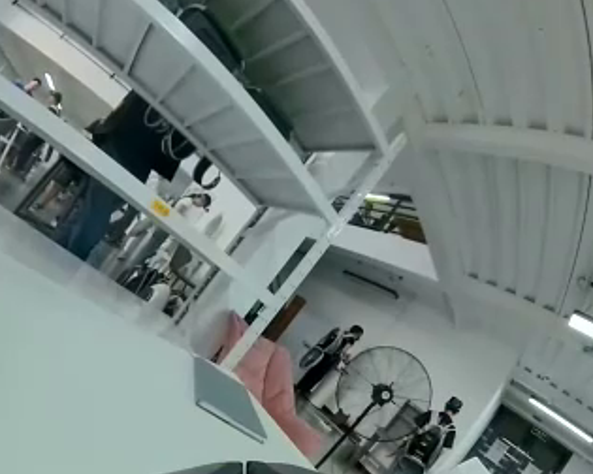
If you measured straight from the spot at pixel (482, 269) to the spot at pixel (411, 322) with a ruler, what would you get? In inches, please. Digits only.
67.0
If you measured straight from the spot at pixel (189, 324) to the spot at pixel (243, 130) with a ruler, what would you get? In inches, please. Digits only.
41.6
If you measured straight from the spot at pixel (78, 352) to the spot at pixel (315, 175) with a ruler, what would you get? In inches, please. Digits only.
64.1
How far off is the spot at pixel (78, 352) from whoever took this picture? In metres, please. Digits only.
0.281
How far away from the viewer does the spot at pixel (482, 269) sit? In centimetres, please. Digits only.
329.7
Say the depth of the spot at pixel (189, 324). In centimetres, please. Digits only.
149.0
